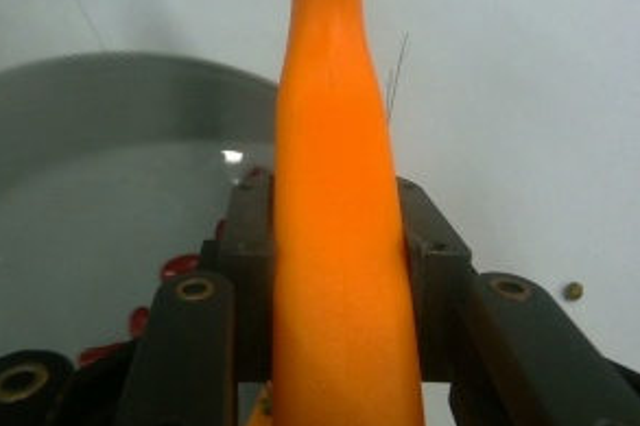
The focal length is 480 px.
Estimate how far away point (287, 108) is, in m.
0.101
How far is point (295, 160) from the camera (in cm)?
9.2
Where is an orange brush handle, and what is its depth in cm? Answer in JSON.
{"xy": [348, 405], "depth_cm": 6.8}
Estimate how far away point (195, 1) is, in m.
0.224
